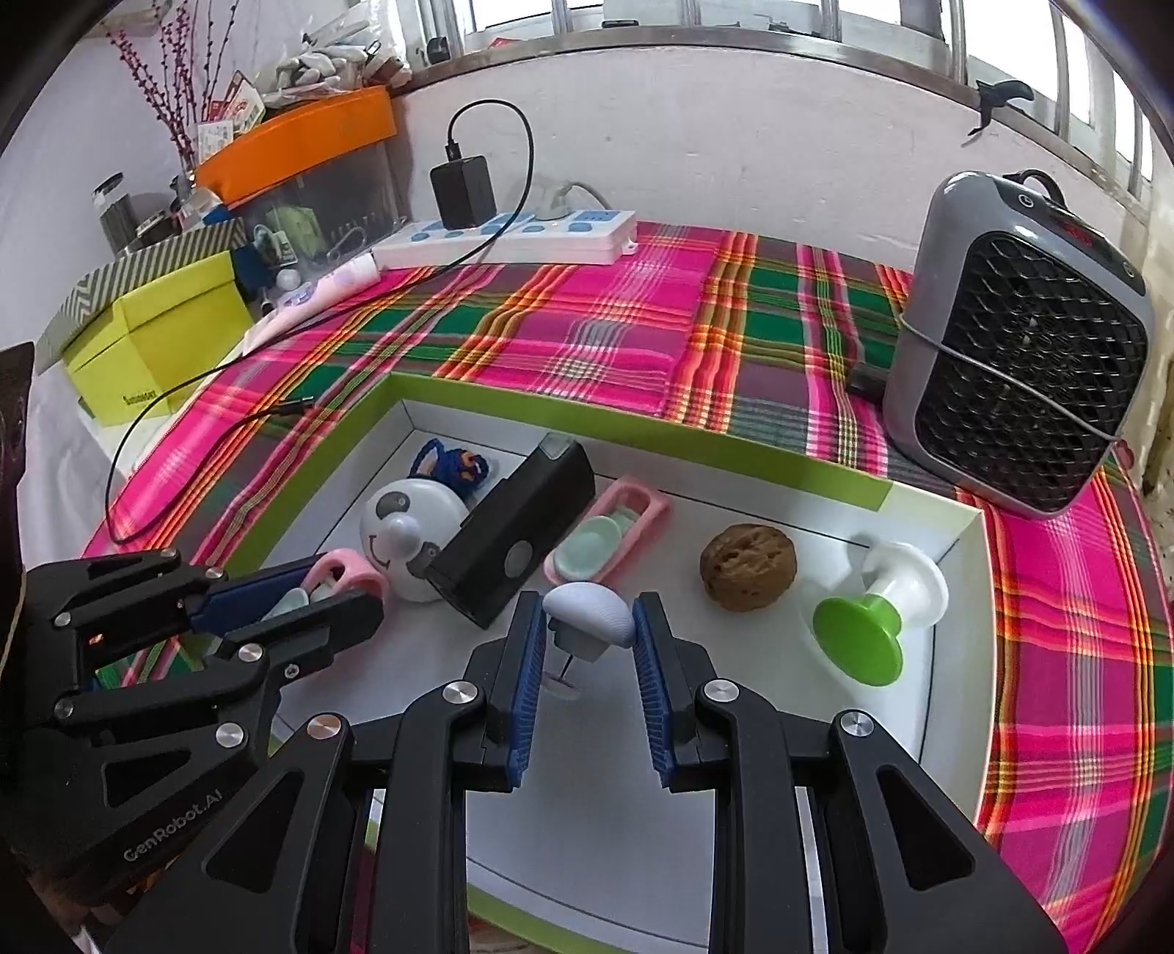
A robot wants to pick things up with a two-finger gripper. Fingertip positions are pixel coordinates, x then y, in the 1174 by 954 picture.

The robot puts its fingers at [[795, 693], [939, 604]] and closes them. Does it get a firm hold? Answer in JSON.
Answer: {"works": true}

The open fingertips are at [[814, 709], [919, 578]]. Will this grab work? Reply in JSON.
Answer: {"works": true}

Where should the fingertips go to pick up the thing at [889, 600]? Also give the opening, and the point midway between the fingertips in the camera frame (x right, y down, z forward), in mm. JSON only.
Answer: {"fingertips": [[811, 566], [929, 679]], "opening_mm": 57, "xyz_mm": [90, 41, 116]}

